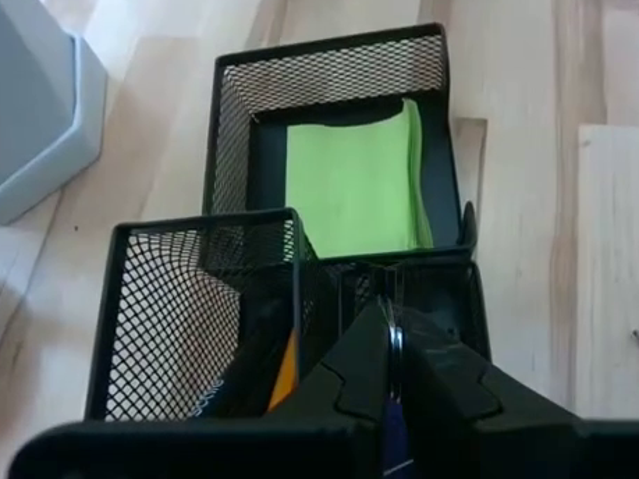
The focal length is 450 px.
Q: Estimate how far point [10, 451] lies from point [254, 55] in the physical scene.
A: About 22 centimetres
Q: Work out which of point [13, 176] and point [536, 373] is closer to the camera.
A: Point [536, 373]
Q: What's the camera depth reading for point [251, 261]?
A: About 16 centimetres
